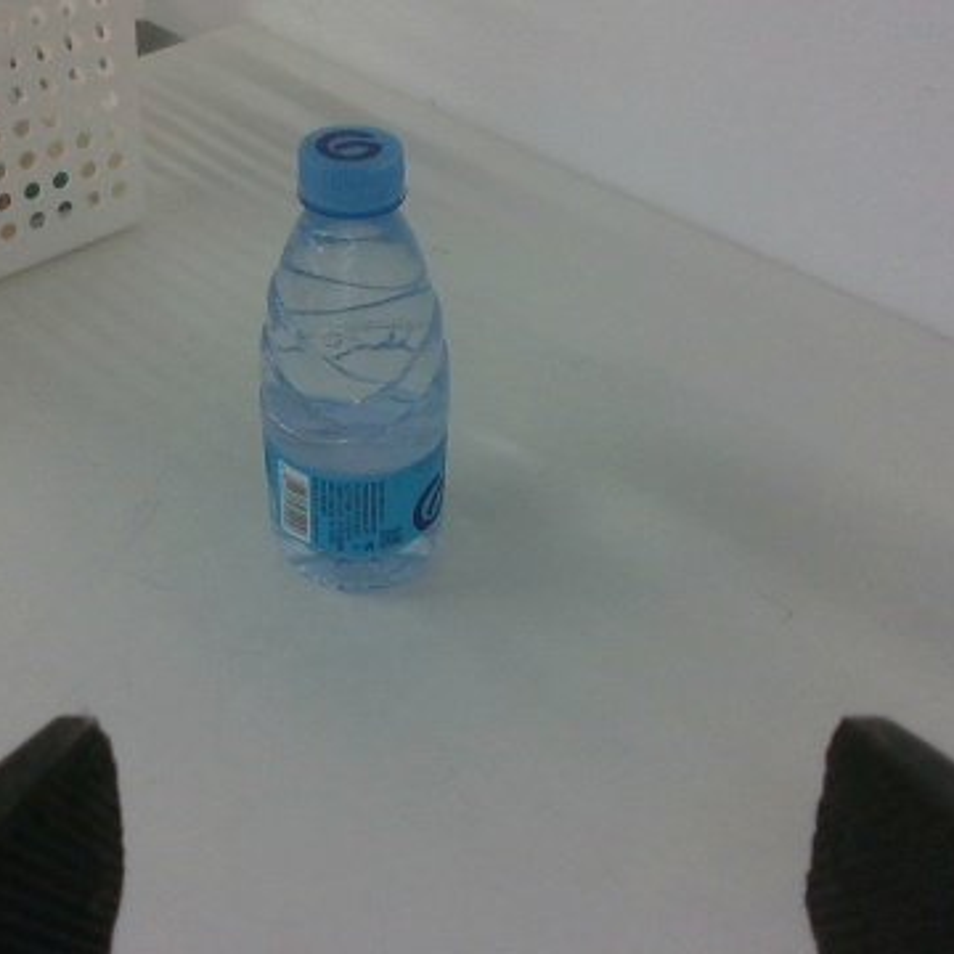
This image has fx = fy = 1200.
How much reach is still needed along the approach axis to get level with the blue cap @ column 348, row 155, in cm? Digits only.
25.3

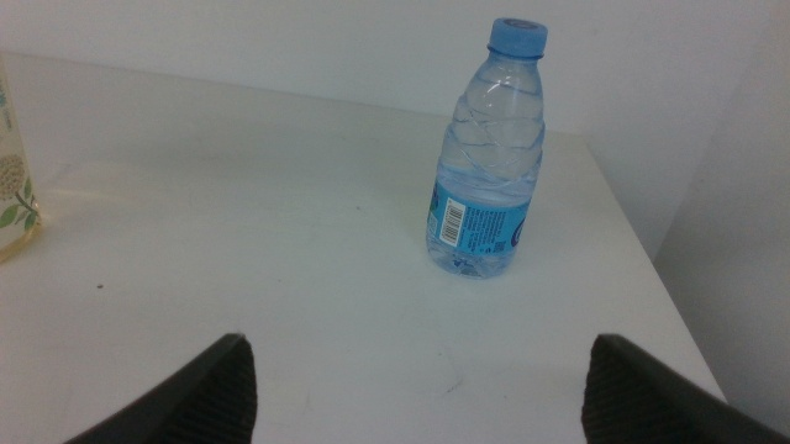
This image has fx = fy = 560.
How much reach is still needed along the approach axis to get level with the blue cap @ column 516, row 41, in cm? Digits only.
22.1

